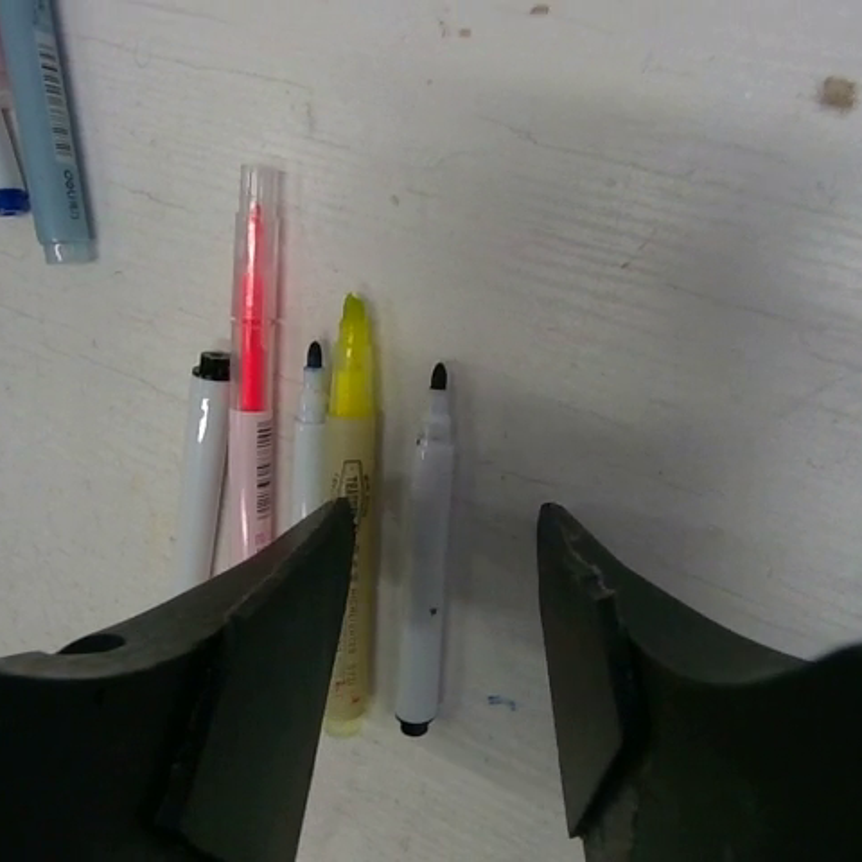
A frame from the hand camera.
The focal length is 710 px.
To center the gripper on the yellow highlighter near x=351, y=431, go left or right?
Left
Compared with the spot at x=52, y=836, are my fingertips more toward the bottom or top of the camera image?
Top
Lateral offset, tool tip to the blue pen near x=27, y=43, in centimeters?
9.6 cm to the left
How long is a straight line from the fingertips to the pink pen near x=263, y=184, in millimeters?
84 mm
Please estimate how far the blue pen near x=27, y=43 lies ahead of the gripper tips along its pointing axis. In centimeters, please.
8.9 cm
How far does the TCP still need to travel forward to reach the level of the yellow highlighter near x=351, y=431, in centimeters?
1.8 cm
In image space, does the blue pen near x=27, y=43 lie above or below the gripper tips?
Above
